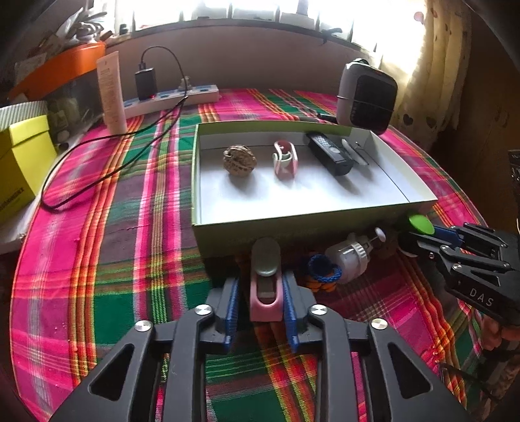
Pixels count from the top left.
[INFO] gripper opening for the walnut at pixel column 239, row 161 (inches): 1.1
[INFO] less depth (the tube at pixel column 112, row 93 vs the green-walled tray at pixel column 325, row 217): green-walled tray
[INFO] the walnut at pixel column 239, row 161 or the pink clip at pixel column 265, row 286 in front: pink clip
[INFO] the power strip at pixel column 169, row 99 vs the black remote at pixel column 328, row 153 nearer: black remote
